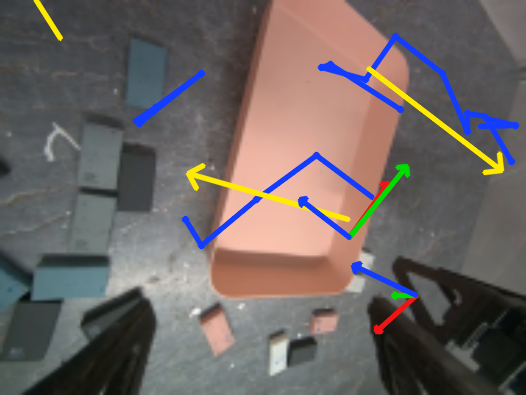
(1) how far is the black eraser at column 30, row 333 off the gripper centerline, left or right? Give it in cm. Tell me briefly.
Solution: Estimate: 17.0 cm to the left.
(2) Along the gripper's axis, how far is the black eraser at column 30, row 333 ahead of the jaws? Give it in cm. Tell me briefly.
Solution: 3.7 cm forward.
